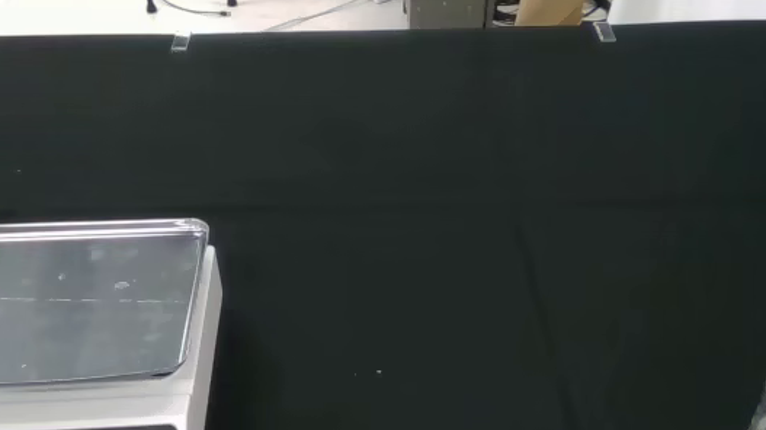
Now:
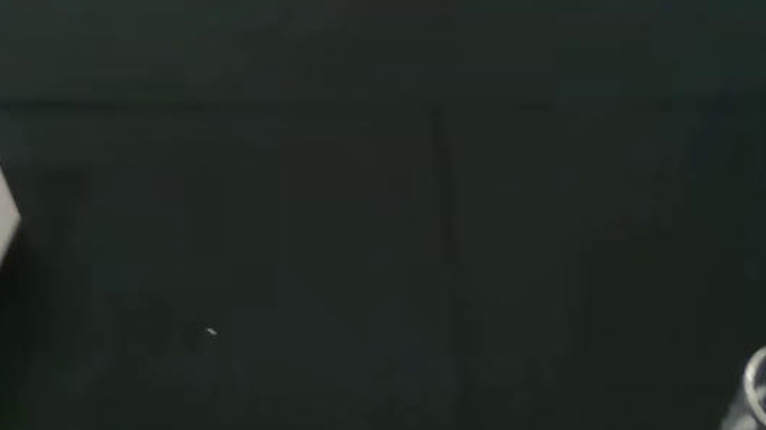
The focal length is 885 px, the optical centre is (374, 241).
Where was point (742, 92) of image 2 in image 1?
[738, 190]
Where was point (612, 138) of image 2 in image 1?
[646, 226]
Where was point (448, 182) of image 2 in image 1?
[529, 261]
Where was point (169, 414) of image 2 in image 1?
[359, 428]
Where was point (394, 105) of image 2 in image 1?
[479, 204]
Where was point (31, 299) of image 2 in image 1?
[242, 352]
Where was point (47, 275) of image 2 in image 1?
[249, 334]
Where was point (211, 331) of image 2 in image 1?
[377, 371]
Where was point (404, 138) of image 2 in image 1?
[491, 229]
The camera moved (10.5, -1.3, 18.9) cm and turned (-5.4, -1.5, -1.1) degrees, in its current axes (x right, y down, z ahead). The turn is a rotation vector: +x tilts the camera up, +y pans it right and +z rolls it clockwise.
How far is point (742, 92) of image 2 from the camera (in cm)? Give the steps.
In image 1: (738, 190)
Lens distortion: small
Without the rotation = (738, 190) rotated by (5.4, 1.5, 1.1) degrees = (771, 112)
Shift in x = 771 - 742 = 29 px
Pixels from centre = 771 - 374 = 397 px
Depth = (focal length * move right - pixels from centre * move ahead) / shift = (885 * 10.5 - 397 * 18.9) / 29 = (9292.5 - 7503.3) / 29 = 1789.2 / 29 = 61.7 cm
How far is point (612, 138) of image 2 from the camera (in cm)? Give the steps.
In image 1: (646, 226)
Lens distortion: small
Without the rotation = (646, 226) rotated by (5.4, 1.5, 1.1) degrees = (674, 147)
Shift in x = 674 - 612 = 62 px
Pixels from centre = 674 - 374 = 300 px
Depth = (focal length * move right - pixels from centre * move ahead) / shift = (885 * 10.5 - 300 * 18.9) / 62 = (9292.5 - 5670) / 62 = 3622.5 / 62 = 58.4 cm
